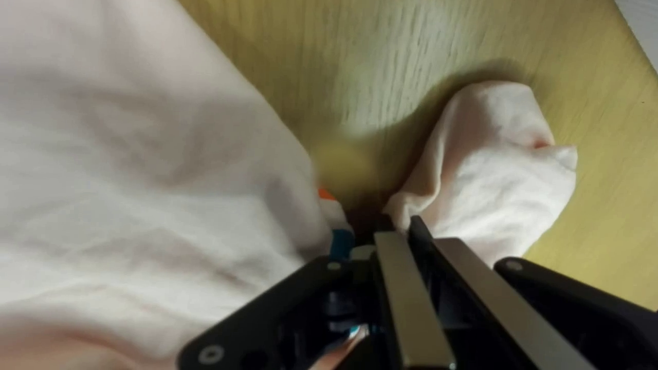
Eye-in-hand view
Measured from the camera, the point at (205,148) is 5.2 inches away.
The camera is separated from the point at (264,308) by 3.8 inches.
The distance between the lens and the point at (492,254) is 7.6 inches.
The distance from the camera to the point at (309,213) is 6.0 inches.
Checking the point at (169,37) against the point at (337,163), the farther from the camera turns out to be the point at (337,163).
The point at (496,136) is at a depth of 6.6 inches.
